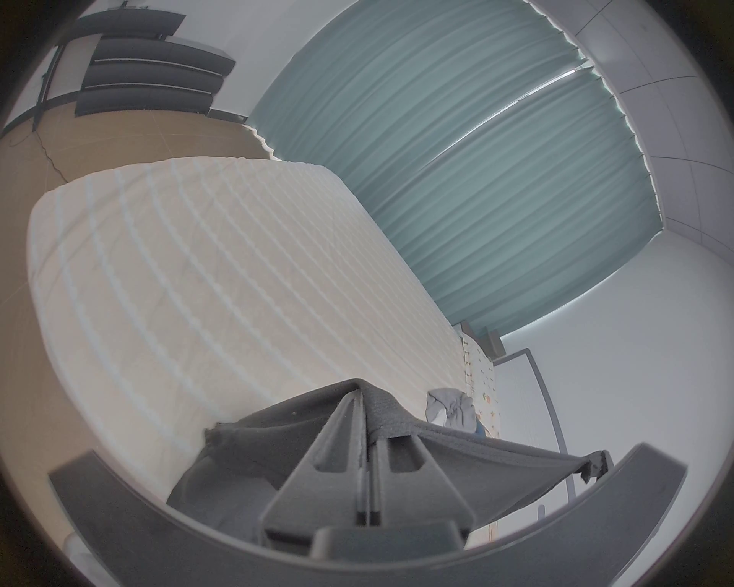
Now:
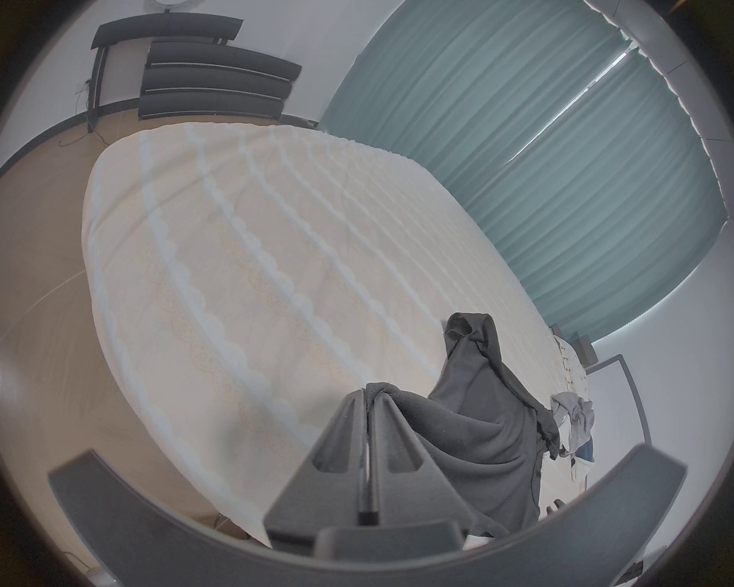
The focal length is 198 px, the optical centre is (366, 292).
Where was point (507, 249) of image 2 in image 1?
[414, 252]
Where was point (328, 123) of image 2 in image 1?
[257, 118]
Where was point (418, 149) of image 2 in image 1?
[337, 151]
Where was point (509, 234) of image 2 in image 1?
[417, 238]
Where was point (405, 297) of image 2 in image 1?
[225, 313]
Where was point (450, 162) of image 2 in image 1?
[366, 166]
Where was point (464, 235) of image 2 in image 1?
[347, 243]
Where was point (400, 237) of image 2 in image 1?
[243, 259]
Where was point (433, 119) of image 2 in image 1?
[355, 123]
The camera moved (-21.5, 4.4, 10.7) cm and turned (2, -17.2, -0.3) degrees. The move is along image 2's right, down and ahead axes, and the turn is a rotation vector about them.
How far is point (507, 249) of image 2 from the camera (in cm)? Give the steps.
Same point in image 1: (414, 252)
Lens distortion: too large to triangulate
Depth: about 132.0 cm
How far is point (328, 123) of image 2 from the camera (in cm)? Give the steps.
Same point in image 1: (257, 118)
Lens distortion: too large to triangulate
Depth: about 163.5 cm
